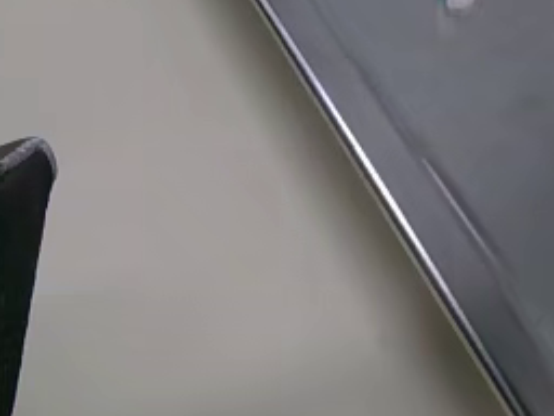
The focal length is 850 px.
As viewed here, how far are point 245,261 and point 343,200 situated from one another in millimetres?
25

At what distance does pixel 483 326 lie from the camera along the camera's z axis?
0.136m

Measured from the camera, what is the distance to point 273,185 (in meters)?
0.179

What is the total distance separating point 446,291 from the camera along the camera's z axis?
0.456 feet

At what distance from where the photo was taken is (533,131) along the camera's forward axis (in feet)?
0.627

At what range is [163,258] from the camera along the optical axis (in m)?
0.167

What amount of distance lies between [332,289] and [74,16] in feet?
0.304

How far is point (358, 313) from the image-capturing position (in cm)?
16.5

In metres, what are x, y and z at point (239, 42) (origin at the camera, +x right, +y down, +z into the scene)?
(-0.009, -0.040, 0.201)

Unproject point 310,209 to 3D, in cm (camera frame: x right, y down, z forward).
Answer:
(0.7, 0.0, 17.7)

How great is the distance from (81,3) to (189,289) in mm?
83

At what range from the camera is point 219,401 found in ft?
0.502

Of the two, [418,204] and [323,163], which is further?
[323,163]

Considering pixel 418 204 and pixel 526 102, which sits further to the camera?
pixel 526 102

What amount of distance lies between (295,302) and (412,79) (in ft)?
0.211

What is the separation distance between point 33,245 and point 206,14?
12.2 centimetres

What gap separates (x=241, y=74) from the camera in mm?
195

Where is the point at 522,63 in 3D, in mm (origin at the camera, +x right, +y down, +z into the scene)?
(60, -35, 203)

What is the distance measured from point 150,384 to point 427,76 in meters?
0.096

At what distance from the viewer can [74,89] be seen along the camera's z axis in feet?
0.619
